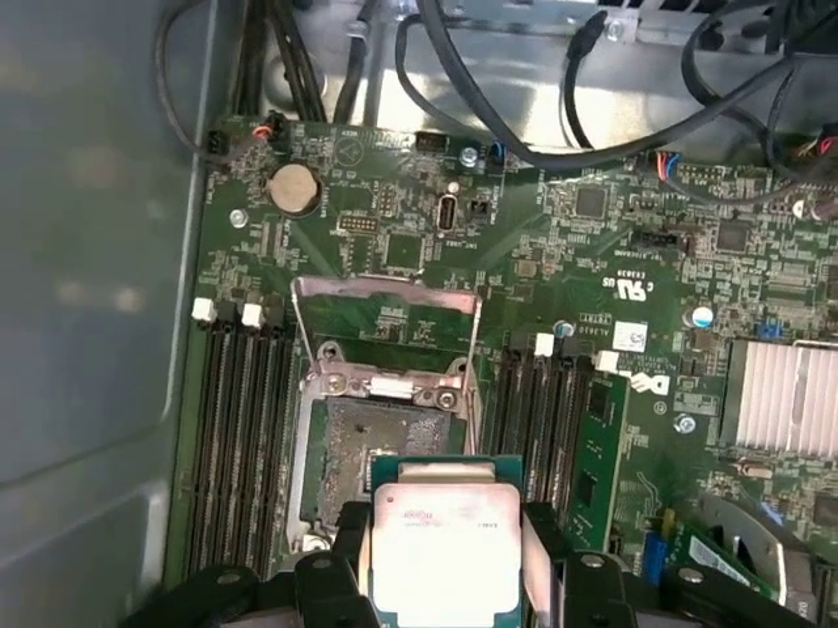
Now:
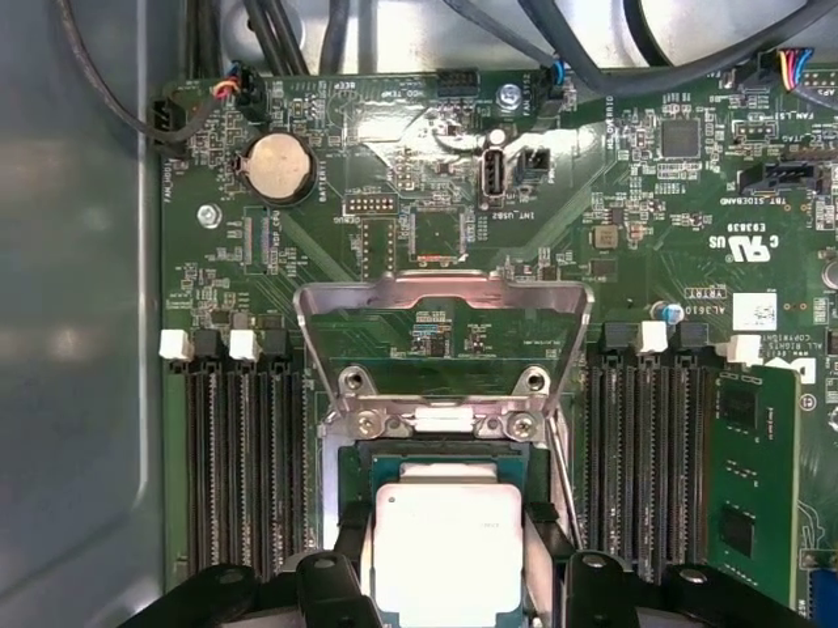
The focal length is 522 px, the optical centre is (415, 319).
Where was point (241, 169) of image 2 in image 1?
[266, 187]
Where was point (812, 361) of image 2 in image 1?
[667, 378]
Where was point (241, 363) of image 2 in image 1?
[249, 328]
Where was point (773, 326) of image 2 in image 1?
[641, 349]
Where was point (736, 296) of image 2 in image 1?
[618, 323]
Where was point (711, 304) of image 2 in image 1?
[599, 327]
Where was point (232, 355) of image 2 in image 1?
[243, 322]
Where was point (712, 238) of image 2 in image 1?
[605, 279]
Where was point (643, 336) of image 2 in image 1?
[537, 343]
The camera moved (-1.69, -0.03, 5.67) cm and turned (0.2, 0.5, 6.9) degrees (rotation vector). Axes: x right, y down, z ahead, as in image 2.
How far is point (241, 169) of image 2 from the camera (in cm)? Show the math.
Match in image 1: (266, 187)
Lens distortion: small
With the camera's turn undone = (266, 187) rotated by (-0.2, -0.5, -6.9) degrees = (246, 208)
Disparity in y = 208 - 169 = 39 px
Pixels from centre = 208 - 319 = -111 px
Depth = (focal length * move down - pixels from centre * move ahead) / disparity = (522 * (-0.03) - (-111) * 5.67) / 39 = (-15.66 - (-629.37)) / 39 = 613.71 / 39 = 15.7 cm
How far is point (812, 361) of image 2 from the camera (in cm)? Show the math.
Match in image 1: (667, 378)
Lens distortion: small
With the camera's turn undone = (667, 378) rotated by (-0.2, -0.5, -6.9) degrees = (667, 349)
Disparity in x = 667 - 812 = -145 px
Pixels from centre = 667 - 415 = 252 px
Depth = (focal length * move right - pixels from centre * move ahead) / disparity = (522 * (-1.69) - 252 * 5.67) / (-145) = (-882.18 - 1428.84) / (-145) = -2311.02 / (-145) = 15.9 cm
